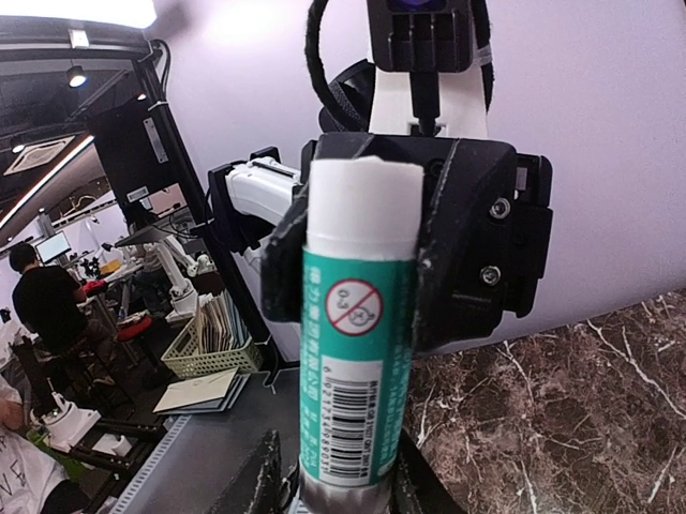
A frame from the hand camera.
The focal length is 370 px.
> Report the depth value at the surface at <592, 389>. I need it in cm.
I'd say 41 centimeters.
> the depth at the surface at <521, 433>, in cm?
Estimated at 41 centimeters.
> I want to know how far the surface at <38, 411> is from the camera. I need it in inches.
The surface at <38, 411> sits about 26 inches away.
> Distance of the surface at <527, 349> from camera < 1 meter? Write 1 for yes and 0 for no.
1
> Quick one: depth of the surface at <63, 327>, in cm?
About 211 centimeters from the camera.
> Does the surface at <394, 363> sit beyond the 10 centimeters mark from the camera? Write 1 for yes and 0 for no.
0
